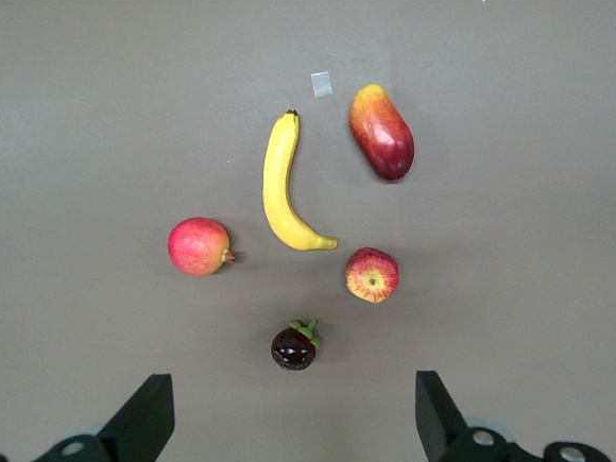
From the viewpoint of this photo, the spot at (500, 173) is 21 inches away.
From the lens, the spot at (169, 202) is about 23 inches away.
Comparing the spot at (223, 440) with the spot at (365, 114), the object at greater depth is the spot at (223, 440).
